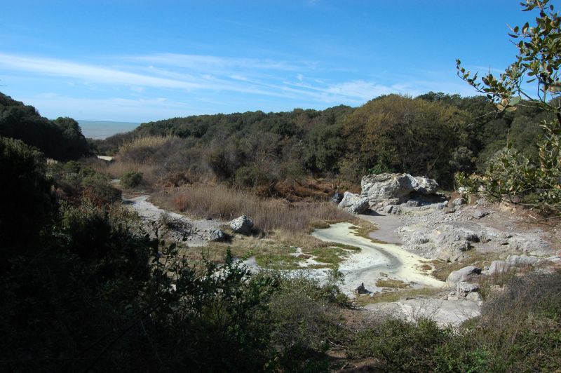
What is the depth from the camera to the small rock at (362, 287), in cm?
777.7
